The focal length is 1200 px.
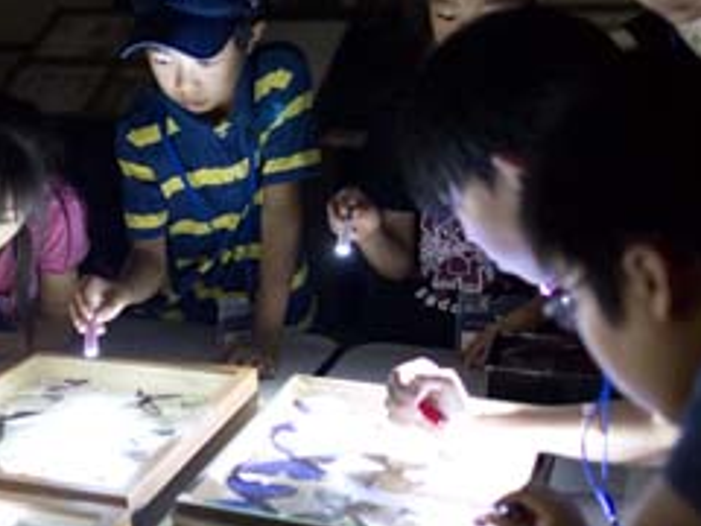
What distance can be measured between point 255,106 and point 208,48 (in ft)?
0.74

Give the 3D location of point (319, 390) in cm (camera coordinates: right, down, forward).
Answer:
(-5, 20, 185)

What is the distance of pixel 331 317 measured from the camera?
108 inches

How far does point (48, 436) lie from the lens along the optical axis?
5.47 ft

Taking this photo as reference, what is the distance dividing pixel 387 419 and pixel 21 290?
0.85 m

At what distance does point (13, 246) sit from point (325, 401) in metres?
0.78

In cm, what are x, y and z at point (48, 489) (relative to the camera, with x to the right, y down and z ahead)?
(-37, 28, 145)

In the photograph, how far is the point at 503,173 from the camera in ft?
4.27

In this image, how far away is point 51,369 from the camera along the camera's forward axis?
1931 millimetres

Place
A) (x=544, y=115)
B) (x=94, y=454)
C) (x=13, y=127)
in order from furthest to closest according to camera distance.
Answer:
(x=13, y=127), (x=94, y=454), (x=544, y=115)

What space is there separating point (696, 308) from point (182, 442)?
883 millimetres

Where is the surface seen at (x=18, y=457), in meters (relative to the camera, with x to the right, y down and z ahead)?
(-0.45, 0.27, 1.59)

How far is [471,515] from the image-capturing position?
1.49 m

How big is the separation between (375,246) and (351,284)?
12.9 inches

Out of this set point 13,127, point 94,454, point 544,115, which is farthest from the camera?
point 13,127

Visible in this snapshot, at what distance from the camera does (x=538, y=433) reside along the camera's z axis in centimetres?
168

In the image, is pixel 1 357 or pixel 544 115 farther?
pixel 1 357

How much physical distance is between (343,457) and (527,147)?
1.87ft

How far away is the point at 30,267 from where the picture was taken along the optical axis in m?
2.25

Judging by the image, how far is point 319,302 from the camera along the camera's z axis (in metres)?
2.79

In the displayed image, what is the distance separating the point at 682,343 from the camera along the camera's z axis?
918 millimetres

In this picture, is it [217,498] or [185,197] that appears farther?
[185,197]
